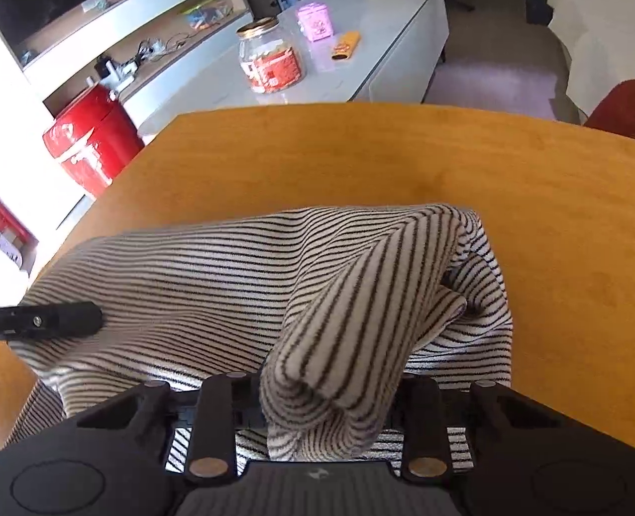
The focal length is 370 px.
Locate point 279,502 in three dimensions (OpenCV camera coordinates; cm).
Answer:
(-0.6, 3.8, 4.8)

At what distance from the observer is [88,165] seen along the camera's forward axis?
0.848 m

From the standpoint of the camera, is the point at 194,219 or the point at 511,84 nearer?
the point at 194,219

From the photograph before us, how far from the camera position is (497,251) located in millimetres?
193

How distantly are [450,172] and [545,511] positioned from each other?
231mm

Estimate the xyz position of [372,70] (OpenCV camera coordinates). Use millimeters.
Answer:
(104, -357, 637)

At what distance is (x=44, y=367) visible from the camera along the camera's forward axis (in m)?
0.141

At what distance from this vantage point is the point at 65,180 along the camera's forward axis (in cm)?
153.6

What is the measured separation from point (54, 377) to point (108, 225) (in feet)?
0.803

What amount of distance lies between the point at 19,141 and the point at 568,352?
1.990 metres

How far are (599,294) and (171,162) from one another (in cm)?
40.6

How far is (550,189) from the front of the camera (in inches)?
8.14

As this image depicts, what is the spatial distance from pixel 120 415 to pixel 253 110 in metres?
0.384

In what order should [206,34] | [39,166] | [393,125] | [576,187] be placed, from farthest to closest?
[206,34] > [39,166] > [393,125] > [576,187]

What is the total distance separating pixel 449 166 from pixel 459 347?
160 mm

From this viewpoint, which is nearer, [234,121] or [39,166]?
[234,121]

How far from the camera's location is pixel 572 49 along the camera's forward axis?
768 millimetres

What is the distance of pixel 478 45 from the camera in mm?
1441

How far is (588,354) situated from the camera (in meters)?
0.141

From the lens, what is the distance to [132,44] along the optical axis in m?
1.866

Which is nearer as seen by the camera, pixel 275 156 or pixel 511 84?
pixel 275 156

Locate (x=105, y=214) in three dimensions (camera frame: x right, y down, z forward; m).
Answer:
(-0.237, -0.051, 0.365)

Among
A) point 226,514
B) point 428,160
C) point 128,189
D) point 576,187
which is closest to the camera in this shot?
point 226,514
